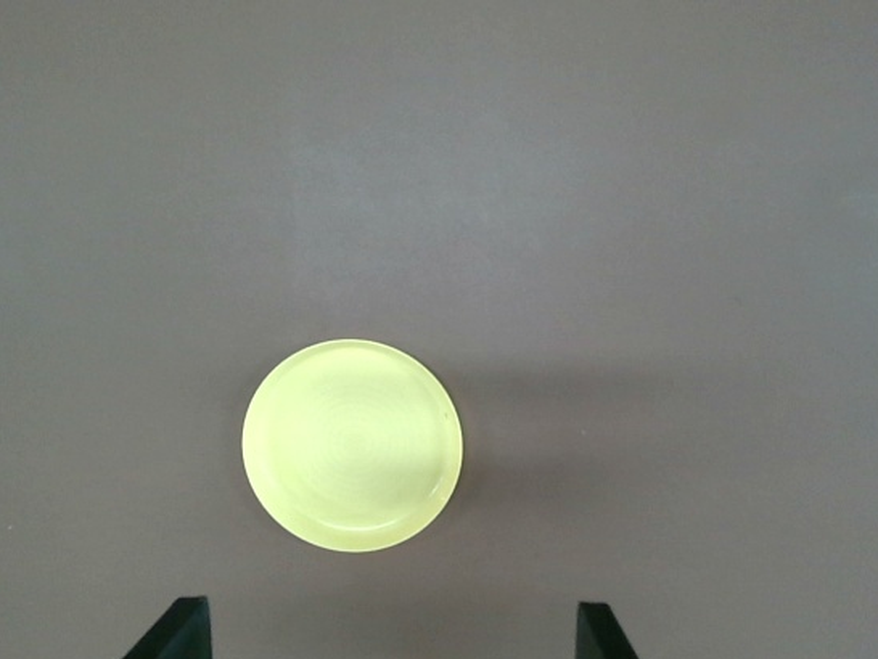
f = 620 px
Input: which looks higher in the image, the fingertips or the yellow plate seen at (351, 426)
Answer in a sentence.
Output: In the image, the yellow plate seen at (351, 426) appears higher than the fingertips.
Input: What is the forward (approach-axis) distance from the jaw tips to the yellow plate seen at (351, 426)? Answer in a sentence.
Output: The forward distance from the fingertips along the tool axis to the yellow plate seen at (351, 426) is 37.4 centimeters.
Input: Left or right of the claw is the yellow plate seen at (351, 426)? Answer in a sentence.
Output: Relative to the gripper, the yellow plate seen at (351, 426) is on the left.
